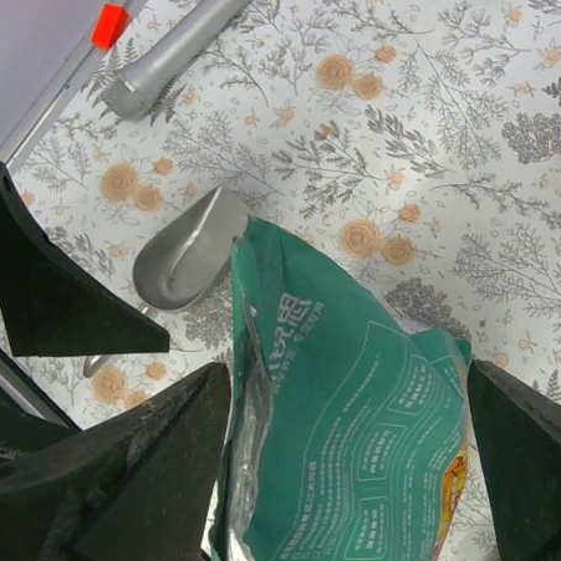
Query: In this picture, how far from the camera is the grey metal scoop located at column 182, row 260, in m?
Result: Around 0.565 m.
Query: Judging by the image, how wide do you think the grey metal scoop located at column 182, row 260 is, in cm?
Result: Around 7.8 cm.
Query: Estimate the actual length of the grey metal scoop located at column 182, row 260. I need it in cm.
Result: Around 14.0 cm.
